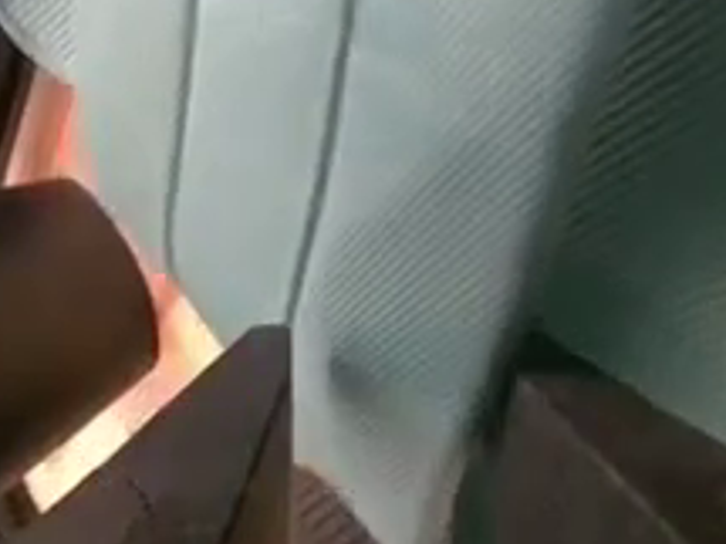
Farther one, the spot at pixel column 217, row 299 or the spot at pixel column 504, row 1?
the spot at pixel column 217, row 299
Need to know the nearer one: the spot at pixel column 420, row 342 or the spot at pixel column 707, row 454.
the spot at pixel column 707, row 454
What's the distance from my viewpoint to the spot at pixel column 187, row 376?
15.7in
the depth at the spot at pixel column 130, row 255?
15.4in
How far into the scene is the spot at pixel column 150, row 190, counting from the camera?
5.5in
